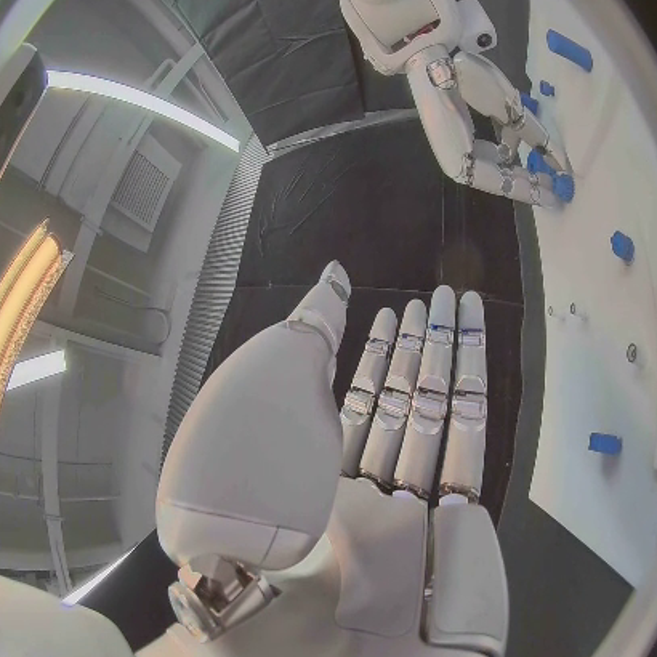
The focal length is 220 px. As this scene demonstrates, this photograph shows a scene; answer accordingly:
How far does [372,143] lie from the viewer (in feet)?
3.104

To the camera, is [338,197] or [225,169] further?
[225,169]

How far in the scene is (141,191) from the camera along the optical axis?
1.243 meters

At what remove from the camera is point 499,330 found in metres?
0.559

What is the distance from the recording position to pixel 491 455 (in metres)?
0.482

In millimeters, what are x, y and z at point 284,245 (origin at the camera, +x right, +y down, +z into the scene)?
(-210, -324, 1016)

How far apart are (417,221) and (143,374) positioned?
1.927 m

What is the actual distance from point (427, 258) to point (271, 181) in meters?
0.994

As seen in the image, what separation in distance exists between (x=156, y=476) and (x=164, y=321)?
3.042ft

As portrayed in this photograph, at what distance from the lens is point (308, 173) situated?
42.24 inches

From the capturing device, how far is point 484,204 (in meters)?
0.648

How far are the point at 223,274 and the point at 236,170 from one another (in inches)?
31.94

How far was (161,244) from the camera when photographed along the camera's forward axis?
1481mm

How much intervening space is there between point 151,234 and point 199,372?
3.917 ft

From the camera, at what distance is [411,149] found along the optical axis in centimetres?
84.2

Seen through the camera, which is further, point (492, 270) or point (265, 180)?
point (265, 180)

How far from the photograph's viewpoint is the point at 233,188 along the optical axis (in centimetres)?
141.8

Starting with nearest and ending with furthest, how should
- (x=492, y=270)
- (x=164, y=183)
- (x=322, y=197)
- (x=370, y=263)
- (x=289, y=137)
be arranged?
(x=492, y=270)
(x=370, y=263)
(x=322, y=197)
(x=289, y=137)
(x=164, y=183)

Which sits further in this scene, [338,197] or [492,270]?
[338,197]

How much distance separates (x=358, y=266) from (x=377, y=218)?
7.31 inches

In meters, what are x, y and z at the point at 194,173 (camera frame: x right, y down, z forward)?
(-1.256, -1.231, 1.667)

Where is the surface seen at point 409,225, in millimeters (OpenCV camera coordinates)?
(307, -315, 764)

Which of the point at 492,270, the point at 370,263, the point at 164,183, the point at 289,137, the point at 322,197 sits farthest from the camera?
the point at 164,183
